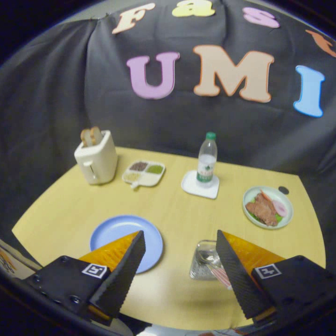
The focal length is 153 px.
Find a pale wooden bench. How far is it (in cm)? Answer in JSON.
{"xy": [174, 214], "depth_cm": 45.9}
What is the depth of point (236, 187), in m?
0.572
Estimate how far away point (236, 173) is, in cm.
64.3
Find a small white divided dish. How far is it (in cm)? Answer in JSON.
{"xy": [143, 173], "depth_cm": 59.6}
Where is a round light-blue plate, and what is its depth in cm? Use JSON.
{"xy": [120, 228], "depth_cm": 39.1}
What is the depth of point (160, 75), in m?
0.550
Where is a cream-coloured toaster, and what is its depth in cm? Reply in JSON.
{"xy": [97, 161], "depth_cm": 48.0}
